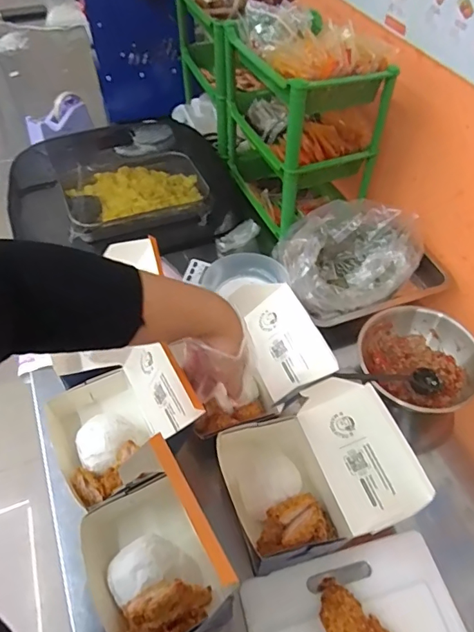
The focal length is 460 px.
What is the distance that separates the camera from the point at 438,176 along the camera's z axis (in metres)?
0.840

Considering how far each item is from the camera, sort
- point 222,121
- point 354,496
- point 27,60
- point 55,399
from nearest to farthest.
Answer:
point 354,496, point 55,399, point 222,121, point 27,60

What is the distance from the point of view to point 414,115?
33.60 inches

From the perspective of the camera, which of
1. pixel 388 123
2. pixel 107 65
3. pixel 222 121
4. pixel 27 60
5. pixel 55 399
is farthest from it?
pixel 27 60

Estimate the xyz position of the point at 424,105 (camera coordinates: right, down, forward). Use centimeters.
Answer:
(33.9, -38.0, 82.7)

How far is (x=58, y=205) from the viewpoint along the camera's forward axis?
1165 millimetres

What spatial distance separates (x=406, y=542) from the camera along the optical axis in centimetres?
59.2

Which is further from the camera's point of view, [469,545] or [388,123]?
[469,545]

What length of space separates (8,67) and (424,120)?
4.806 feet

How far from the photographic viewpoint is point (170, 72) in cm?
125.4

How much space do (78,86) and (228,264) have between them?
1.170 m

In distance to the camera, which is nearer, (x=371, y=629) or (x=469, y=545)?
(x=371, y=629)

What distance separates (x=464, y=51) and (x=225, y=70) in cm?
43.3

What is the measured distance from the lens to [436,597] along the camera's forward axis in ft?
1.817

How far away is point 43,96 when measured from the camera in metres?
1.746

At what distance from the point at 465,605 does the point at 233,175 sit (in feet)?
3.537

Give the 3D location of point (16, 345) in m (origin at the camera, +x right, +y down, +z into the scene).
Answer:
(-0.204, 0.028, 0.445)

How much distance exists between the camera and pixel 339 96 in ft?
2.400

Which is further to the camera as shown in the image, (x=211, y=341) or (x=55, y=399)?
(x=55, y=399)

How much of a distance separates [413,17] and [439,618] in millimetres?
935

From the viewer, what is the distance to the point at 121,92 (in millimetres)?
1284

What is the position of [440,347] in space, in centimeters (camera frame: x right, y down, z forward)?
(34.2, 5.2, 76.0)

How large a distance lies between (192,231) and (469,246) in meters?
0.567
